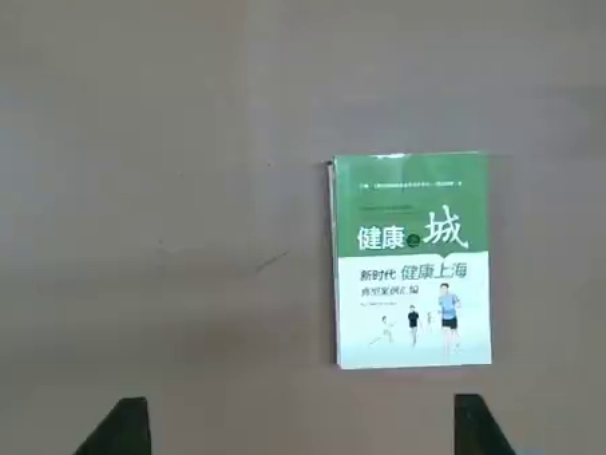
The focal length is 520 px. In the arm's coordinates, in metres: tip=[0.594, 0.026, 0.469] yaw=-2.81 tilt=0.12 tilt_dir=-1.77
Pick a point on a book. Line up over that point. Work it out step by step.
Book: pixel (408, 213)
Spot straight below the gripper: (306, 256)
Error right in the image ≈ 0.114 m
Error up in the image ≈ 0.051 m
Image right, in the arm's axes = (cos(yaw), sin(yaw)) = (cos(-2.81), sin(-2.81)) = (-0.946, -0.326)
Image up, in the arm's axes = (-sin(yaw), cos(yaw)) = (0.326, -0.946)
Move = error right × image right + error up × image up = 0.114 × (-0.946, -0.326) + 0.051 × (0.326, -0.946) = (-0.091, -0.085) m
Target = tip + move = (0.594, 0.026) + (-0.091, -0.085) = (0.503, -0.059) m
Distance to move = √((-0.091)² + (-0.085)²) = 0.125 m
Lined up before moving (within 0.02 m)? 0.125 ≥ 0.02, so no
